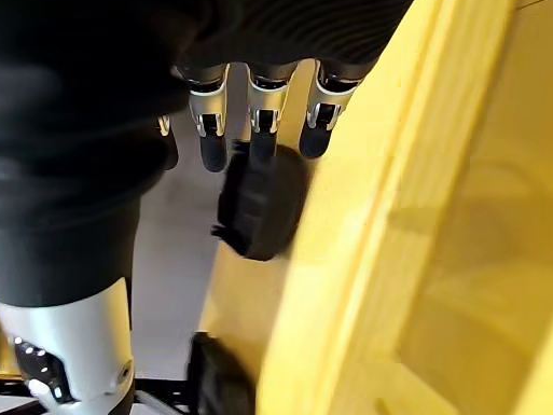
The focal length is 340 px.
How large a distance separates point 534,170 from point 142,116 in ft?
0.870

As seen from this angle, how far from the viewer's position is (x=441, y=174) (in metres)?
0.222

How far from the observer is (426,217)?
0.225m

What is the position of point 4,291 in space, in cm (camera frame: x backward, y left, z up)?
(-5.7, 5.0, -1.5)

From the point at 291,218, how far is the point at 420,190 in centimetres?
16.6

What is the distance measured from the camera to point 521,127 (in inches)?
9.24

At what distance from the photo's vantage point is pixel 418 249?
0.228m

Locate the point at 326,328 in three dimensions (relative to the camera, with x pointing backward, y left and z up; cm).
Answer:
(-25.9, -3.8, -9.2)

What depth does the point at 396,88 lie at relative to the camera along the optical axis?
0.241 meters

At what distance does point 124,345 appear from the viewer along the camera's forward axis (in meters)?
0.076

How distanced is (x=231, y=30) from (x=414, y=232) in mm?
190

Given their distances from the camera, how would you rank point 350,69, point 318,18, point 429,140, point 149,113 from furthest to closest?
point 429,140 > point 350,69 > point 318,18 > point 149,113

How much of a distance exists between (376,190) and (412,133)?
0.136ft

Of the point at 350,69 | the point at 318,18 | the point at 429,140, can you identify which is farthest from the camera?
the point at 429,140

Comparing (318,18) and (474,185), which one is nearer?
(318,18)

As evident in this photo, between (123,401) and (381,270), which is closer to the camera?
(123,401)

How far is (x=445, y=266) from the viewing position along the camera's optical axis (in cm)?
24.0

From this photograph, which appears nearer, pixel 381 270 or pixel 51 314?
pixel 51 314

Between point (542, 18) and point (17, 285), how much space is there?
298mm

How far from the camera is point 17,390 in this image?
60.6 cm

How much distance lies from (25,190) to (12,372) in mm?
806

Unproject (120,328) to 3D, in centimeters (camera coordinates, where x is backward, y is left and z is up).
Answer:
(-7.2, 3.5, -2.7)

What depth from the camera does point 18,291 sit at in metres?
0.057
